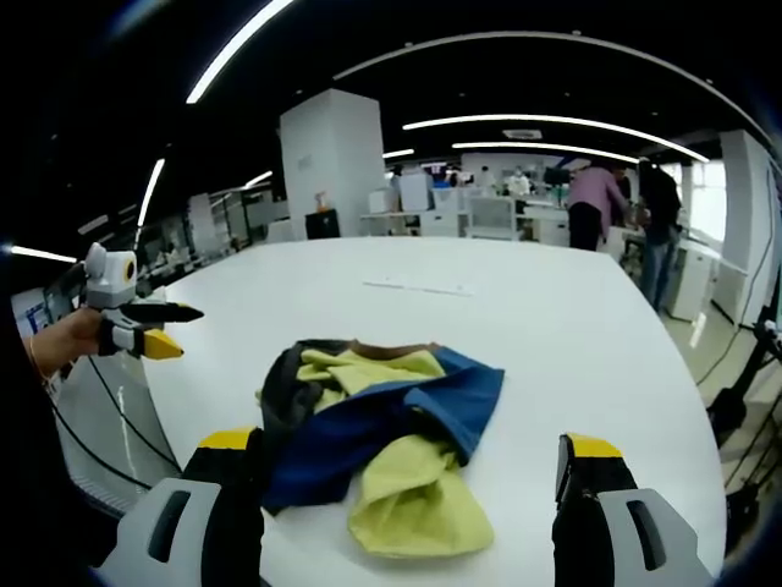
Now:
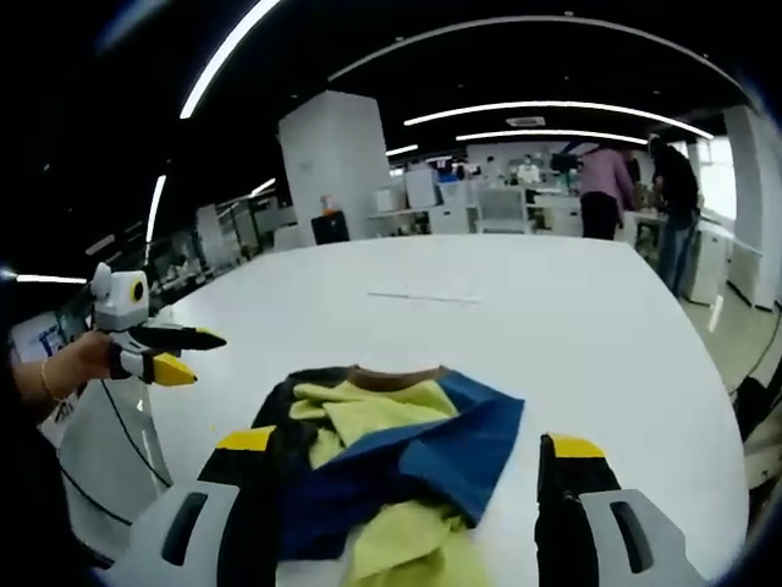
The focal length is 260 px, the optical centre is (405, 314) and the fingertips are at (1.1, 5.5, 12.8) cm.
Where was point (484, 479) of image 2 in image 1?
[473, 425]
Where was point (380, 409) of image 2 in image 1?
[380, 371]
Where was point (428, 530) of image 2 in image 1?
[428, 461]
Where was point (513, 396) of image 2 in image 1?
[494, 367]
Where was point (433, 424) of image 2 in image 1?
[426, 380]
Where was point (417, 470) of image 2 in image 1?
[420, 404]
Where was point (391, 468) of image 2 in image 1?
[395, 407]
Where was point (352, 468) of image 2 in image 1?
[360, 409]
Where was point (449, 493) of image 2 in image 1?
[447, 426]
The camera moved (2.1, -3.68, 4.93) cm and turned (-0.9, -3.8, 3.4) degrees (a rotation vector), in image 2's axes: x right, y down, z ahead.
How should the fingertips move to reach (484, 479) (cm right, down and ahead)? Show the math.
Same point in image 1: (473, 425)
Lens distortion: too large to triangulate
Depth ≈ 18.1 cm
Right of the camera ≈ 6.7 cm
Down from the camera ≈ 14.1 cm
Offset = (right, down, depth) - fingertips = (6.7, 14.1, 18.1) - (1.1, 5.5, 12.8) = (5.6, 8.6, 5.3) cm
Would the fingertips close on that exact spot? no
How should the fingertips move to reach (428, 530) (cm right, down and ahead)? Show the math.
Same point in image 1: (428, 461)
Lens distortion: too large to triangulate
Depth ≈ 13.7 cm
Right of the camera ≈ 1.6 cm
Down from the camera ≈ 15.3 cm
Offset = (right, down, depth) - fingertips = (1.6, 15.3, 13.7) - (1.1, 5.5, 12.8) = (0.5, 9.8, 0.9) cm
Would the fingertips close on that exact spot? no
